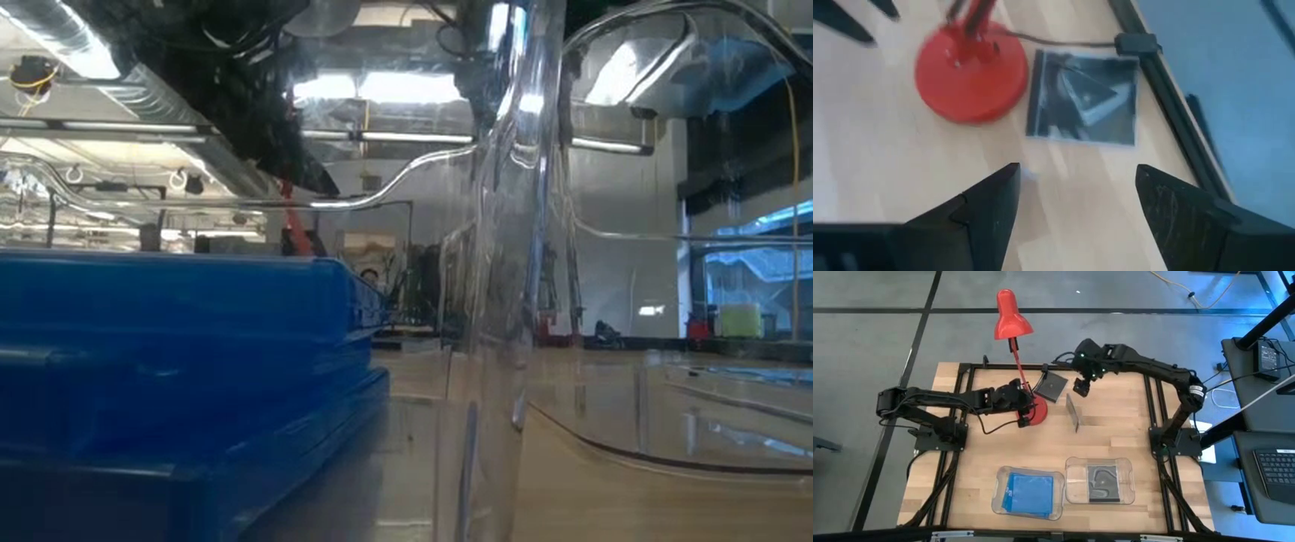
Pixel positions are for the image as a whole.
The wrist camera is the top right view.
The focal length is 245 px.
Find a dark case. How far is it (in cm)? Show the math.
Position in the image: (1084, 99)
Edge pixels: (1031, 93), (1135, 101)
Size in the image = √((1135 − 1031)² + (101 − 93)²) = 104 px
Actual size ≈ 14.1 cm
Distance = focal length × actual size / size in the image = 245 × 14.1 / 104 = 33.2 cm
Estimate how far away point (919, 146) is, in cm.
31.6
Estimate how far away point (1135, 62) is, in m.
0.34
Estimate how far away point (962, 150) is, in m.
0.32
